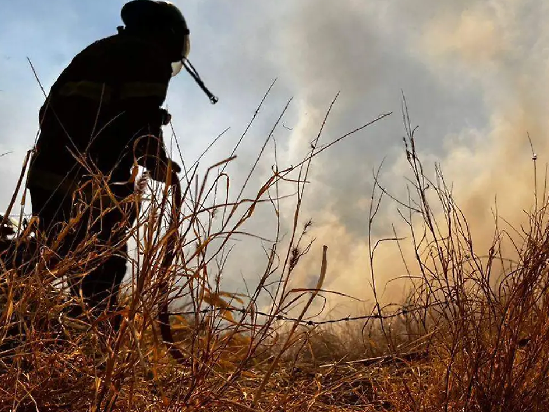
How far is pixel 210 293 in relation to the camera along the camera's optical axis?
1.81m

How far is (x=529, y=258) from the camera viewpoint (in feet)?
6.94

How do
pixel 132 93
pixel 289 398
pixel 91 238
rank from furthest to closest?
pixel 132 93 > pixel 289 398 > pixel 91 238

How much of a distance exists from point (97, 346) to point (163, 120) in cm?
75

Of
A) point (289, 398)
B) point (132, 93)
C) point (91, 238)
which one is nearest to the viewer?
point (91, 238)

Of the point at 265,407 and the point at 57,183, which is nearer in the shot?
the point at 265,407

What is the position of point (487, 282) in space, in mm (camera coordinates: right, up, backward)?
(647, -232, -2155)

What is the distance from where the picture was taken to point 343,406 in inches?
113

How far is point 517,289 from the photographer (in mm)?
2117

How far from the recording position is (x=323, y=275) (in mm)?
1636

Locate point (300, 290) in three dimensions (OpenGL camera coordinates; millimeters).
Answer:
(62, -199, -1705)

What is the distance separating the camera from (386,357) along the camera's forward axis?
2.49m

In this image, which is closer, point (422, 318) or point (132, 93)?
point (422, 318)

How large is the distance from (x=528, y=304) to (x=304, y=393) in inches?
30.8

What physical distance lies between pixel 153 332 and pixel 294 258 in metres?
0.37

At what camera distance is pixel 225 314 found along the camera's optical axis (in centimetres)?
191

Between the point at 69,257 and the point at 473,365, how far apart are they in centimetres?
119

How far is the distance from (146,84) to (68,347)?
2.12 meters

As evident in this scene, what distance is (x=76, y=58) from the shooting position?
4.05 meters

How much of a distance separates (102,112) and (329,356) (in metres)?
2.11

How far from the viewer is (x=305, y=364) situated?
2.47 m

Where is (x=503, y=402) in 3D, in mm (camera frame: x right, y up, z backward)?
(682, -584, -2117)

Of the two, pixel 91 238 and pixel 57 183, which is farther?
pixel 57 183
